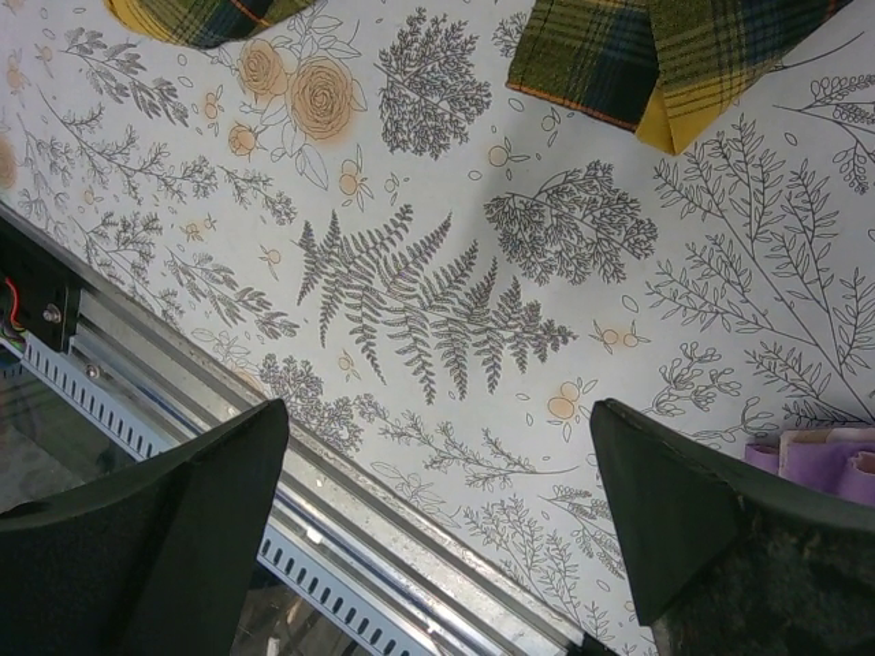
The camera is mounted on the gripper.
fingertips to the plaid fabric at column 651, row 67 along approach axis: 12.1cm
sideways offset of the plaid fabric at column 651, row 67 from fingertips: 7.8cm to the right
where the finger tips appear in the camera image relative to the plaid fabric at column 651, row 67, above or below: below
